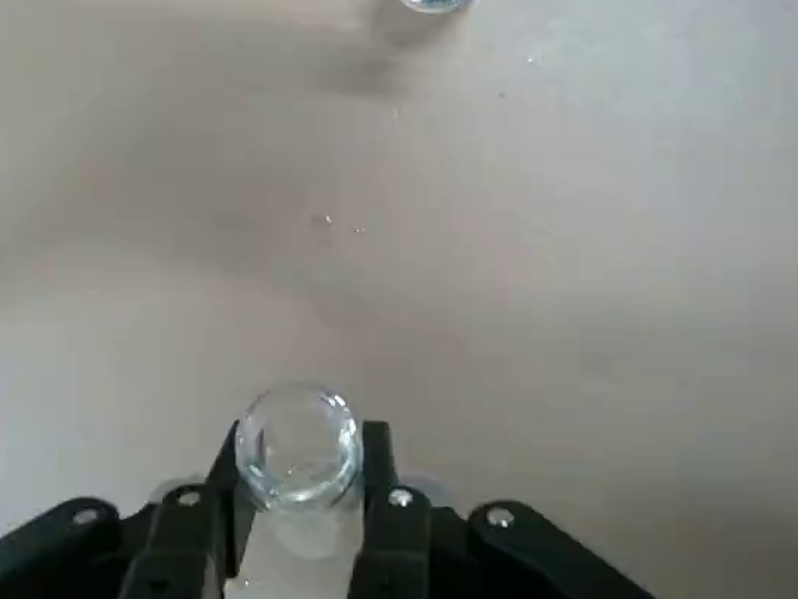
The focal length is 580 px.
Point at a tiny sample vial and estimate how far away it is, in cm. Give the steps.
Location: (299, 450)
Endpoints: (299, 383), (299, 511)
Span in pixels = 511 - 383 = 128 px
Real span ~ 2.8 cm
Distance = focal length * real span / span in pixels = 580 * 2.8 / 128 = 12.7 cm
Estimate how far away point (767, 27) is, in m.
0.35
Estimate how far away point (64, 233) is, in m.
0.35
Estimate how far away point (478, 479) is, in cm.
30.3
